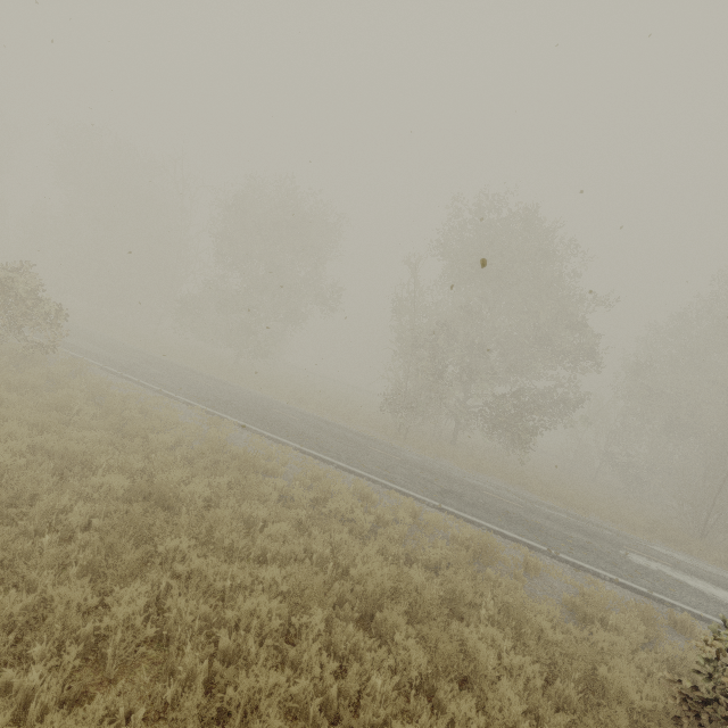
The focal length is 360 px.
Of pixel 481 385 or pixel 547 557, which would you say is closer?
pixel 547 557

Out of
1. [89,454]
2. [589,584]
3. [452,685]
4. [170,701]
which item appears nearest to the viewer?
[170,701]

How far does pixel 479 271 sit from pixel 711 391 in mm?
21102

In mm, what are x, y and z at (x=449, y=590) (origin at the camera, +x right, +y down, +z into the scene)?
(1542, 4074, 6535)

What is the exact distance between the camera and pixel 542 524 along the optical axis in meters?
12.5

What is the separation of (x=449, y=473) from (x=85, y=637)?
13937 mm

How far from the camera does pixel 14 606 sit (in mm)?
3402

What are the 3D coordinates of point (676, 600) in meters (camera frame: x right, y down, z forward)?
(8.36, 6.32, 9.75)

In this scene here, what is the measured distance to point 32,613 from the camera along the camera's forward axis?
3.58 meters

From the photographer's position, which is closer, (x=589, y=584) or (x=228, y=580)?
(x=228, y=580)

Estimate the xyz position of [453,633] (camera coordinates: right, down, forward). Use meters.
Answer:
(1.35, 4.08, 5.52)

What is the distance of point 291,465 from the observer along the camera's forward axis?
36.2 ft

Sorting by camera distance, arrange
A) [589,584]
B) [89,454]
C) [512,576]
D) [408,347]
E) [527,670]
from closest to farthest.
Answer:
[527,670] < [89,454] < [512,576] < [589,584] < [408,347]

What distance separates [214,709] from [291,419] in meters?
13.3

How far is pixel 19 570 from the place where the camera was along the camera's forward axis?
4.07 meters

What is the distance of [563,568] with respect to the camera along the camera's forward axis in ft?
32.3

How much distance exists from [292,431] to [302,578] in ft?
29.5

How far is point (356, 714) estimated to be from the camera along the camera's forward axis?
4043 millimetres

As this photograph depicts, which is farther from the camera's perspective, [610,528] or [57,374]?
[610,528]

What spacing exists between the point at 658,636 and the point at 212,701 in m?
9.07

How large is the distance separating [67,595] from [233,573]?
5.79ft

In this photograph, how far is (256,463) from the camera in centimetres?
964
